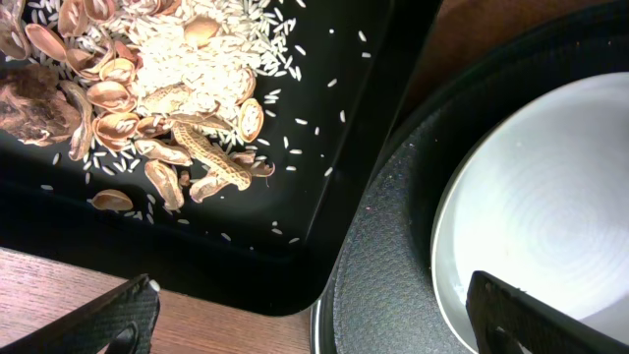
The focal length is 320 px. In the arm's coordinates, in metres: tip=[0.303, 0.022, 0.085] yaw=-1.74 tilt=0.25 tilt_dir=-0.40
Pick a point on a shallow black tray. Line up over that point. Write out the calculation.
Shallow black tray: at (257, 273)
Going straight down, the gripper lands at: (303, 202)
Offset right in the picture: about -0.027 m
Offset up in the picture: about -0.038 m
Picture right, in the arm's axes = (cos(yaw), sin(yaw)) = (cos(-1.74), sin(-1.74)) = (-0.168, -0.986)
Picture up, in the arm's axes = (-sin(yaw), cos(yaw)) = (0.986, -0.168)
Move = offset right * picture right + offset up * picture up = -0.027 * (-0.168, -0.986) + (-0.038) * (0.986, -0.168) = (-0.033, 0.033) m
Target = tip + move = (0.303, 0.022) + (-0.033, 0.033) = (0.270, 0.055) m
Length of the move = sqrt((-0.033)^2 + 0.033^2) = 0.047 m
Lined up already (within 0.02 m)? 0.047 >= 0.02, so no
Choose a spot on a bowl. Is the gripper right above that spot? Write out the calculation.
Bowl: at (532, 221)
Going straight down, the gripper lands at: (303, 202)
Offset right in the picture: about 0.144 m
Offset up in the picture: about -0.015 m
Picture right, in the arm's axes = (cos(yaw), sin(yaw)) = (cos(-1.74), sin(-1.74)) = (-0.168, -0.986)
Picture up, in the arm's axes = (-sin(yaw), cos(yaw)) = (0.986, -0.168)
Move = offset right * picture right + offset up * picture up = 0.144 * (-0.168, -0.986) + (-0.015) * (0.986, -0.168) = (-0.039, -0.139) m
Target = tip + move = (0.303, 0.022) + (-0.039, -0.139) = (0.264, -0.117) m
Length of the move = sqrt((-0.039)^2 + (-0.139)^2) = 0.144 m
Lined up (within 0.02 m)? 0.144 >= 0.02, so no
